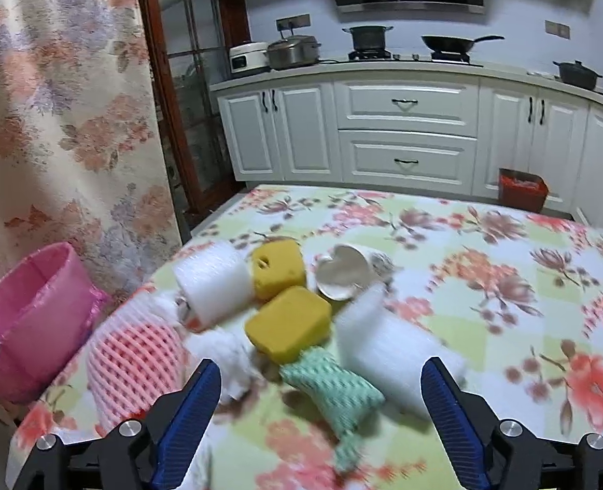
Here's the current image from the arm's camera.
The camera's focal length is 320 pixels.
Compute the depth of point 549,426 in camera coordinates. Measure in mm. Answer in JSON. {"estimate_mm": 152}
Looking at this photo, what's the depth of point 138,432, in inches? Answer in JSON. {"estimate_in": 2.6}
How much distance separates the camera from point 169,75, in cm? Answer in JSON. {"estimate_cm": 163.2}
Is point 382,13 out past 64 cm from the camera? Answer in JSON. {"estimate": true}
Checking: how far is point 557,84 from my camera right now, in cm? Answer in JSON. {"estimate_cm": 98.2}
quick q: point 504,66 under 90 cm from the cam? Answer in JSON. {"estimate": false}
